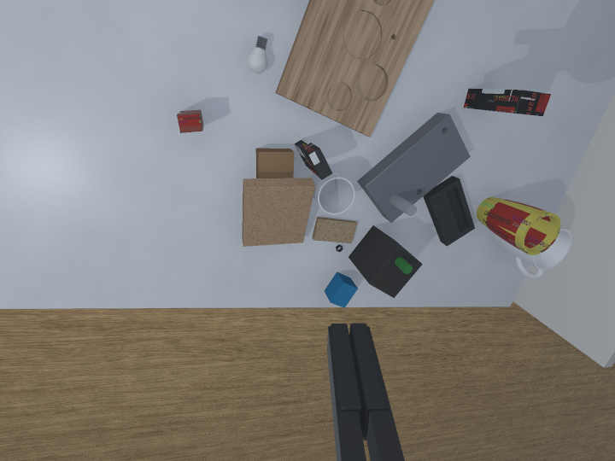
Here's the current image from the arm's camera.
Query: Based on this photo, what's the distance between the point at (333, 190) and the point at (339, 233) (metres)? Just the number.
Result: 0.067
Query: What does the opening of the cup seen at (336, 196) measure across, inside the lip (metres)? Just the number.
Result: 0.045
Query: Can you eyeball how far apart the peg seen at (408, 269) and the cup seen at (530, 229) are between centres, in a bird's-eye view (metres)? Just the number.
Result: 0.211
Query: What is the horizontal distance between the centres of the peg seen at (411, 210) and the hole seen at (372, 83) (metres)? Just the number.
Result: 0.158
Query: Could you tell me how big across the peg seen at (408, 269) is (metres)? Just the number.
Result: 0.013
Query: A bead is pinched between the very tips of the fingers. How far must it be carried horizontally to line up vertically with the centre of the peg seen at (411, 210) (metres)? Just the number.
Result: 0.200
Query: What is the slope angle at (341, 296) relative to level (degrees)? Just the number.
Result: 1
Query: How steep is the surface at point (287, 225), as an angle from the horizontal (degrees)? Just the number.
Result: 23
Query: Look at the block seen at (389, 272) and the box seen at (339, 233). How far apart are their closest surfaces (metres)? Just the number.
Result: 0.017
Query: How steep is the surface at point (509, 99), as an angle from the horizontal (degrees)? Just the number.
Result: 90
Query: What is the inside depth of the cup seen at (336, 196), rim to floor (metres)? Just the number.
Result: 0.056
